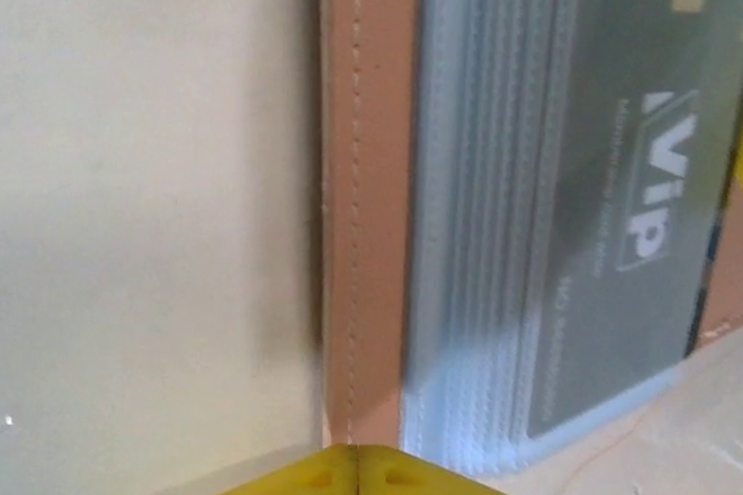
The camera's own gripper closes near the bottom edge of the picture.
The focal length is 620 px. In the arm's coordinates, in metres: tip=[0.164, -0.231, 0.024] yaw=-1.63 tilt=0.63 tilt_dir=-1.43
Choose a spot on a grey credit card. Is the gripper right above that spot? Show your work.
Grey credit card: pixel (640, 171)
Going straight down, the gripper lands at: (325, 446)
Error right in the image ≈ 0.058 m
Error up in the image ≈ 0.040 m
Image right, in the arm's axes = (cos(yaw), sin(yaw)) = (cos(-1.63), sin(-1.63)) = (-0.059, -0.998)
Image up, in the arm's axes = (-sin(yaw), cos(yaw)) = (0.998, -0.059)
Move = error right · image right + error up · image up = 0.058 · (-0.059, -0.998) + 0.040 · (0.998, -0.059) = (0.036, -0.060) m
New position = tip + move = (0.164, -0.231) + (0.036, -0.060) = (0.200, -0.291) m
Distance to move = √(0.036² + (-0.060)²) = 0.070 m
Lined up (within 0.02 m)? 0.070 ≥ 0.02, so no
